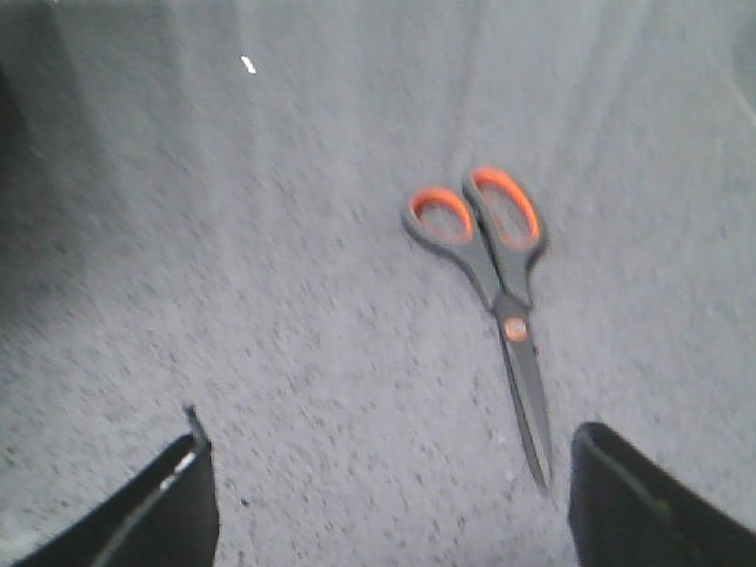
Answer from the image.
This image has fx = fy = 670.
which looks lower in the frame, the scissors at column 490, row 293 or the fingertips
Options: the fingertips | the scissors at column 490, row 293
the fingertips

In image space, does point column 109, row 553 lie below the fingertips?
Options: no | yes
yes

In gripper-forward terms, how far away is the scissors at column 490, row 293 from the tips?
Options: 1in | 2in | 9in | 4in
9in

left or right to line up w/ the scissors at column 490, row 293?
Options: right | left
right

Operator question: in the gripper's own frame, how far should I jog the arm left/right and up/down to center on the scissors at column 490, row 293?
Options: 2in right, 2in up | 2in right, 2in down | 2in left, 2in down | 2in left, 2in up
2in right, 2in down

